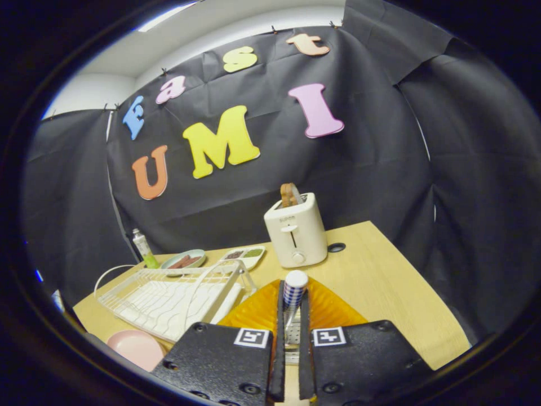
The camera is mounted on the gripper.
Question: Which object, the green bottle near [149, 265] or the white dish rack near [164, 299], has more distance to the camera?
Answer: The green bottle.

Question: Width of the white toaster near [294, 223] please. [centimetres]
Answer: 12.6 centimetres.

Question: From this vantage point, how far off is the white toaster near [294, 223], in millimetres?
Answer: 393 millimetres.

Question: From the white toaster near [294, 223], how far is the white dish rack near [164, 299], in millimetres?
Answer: 413 millimetres.

